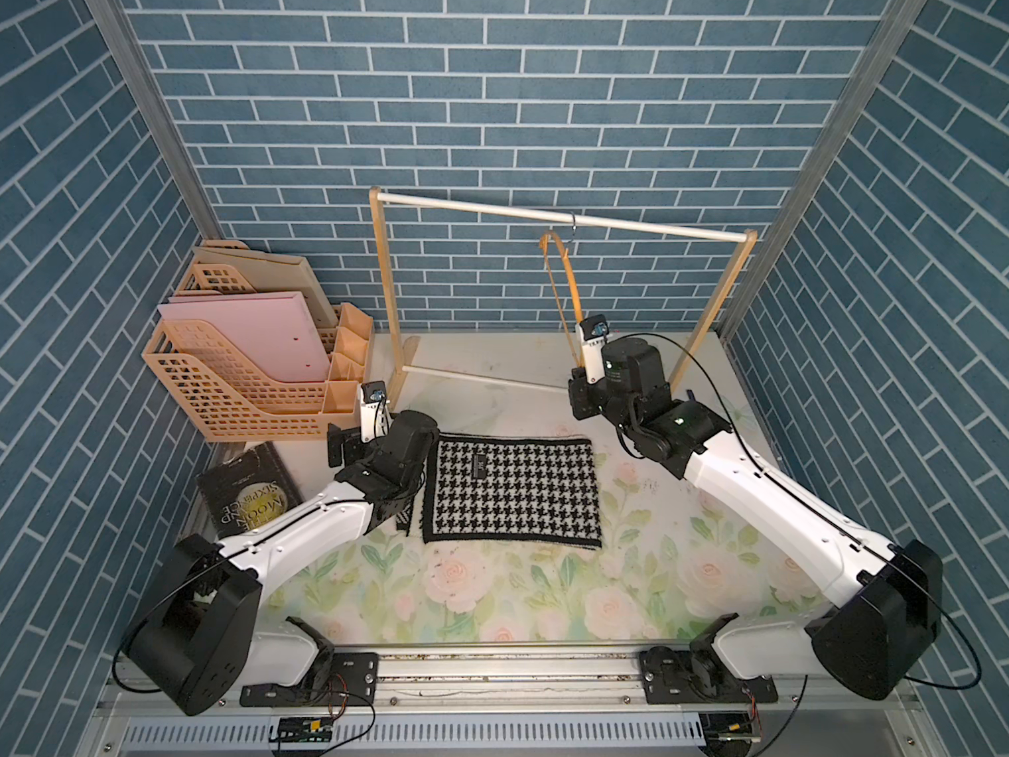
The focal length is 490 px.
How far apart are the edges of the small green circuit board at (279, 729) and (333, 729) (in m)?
0.082
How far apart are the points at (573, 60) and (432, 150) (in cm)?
28.3
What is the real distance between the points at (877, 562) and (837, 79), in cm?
81.7
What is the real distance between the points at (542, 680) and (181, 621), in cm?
55.7
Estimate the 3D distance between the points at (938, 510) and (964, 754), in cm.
32.8
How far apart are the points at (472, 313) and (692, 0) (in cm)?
72.2
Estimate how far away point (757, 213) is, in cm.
102.3
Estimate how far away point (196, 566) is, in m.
0.440
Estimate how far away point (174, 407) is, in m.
0.926
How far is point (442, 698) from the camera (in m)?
0.743
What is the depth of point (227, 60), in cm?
79.9
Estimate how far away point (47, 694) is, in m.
0.642
